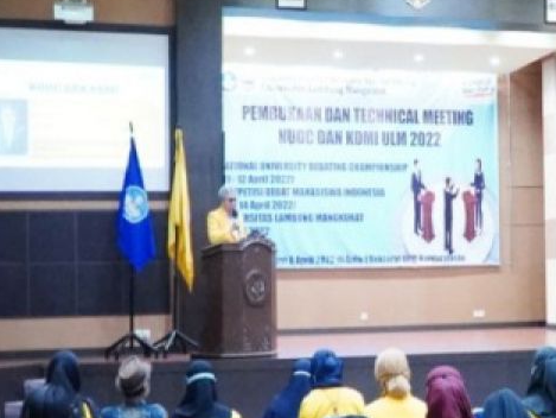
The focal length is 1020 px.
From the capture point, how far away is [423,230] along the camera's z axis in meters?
12.1

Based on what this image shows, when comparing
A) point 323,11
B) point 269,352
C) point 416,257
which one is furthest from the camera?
point 416,257

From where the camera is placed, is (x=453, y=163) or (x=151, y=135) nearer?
(x=151, y=135)

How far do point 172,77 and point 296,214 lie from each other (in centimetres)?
254

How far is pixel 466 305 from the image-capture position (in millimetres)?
12407

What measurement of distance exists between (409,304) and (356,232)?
1144 mm

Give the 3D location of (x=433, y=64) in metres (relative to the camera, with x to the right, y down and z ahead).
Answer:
(1.85, -1.72, 12.07)

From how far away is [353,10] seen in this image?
10.2m

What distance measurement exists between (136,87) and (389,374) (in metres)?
6.03

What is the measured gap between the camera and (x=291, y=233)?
11.8 m

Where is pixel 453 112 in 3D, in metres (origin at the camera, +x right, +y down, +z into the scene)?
(2.13, -1.18, 12.25)

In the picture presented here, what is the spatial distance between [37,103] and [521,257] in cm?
610

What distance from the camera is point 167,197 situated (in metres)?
9.94

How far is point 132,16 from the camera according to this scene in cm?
1003

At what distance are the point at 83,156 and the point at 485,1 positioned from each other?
13.9 feet

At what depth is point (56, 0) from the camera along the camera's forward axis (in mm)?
9941

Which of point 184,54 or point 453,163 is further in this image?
point 453,163

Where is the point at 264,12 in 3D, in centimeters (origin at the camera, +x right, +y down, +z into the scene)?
(-11, -192, 1018)

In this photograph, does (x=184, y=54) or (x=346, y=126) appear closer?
(x=184, y=54)

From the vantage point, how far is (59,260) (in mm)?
9915

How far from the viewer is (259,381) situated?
8.41 meters

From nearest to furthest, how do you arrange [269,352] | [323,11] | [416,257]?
[269,352]
[323,11]
[416,257]

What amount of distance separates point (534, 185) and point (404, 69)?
2.29m
